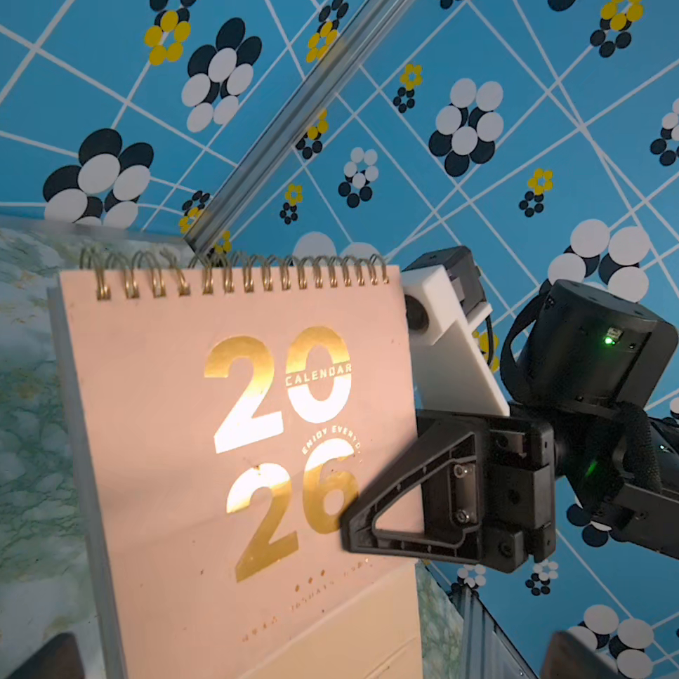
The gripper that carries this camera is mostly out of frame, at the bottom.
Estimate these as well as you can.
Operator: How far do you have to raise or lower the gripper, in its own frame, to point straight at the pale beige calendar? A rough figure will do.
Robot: Up: 2 centimeters.
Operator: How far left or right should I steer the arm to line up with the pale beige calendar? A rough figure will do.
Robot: Left: 2 centimeters.
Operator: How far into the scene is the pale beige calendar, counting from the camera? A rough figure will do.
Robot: 16 centimeters.
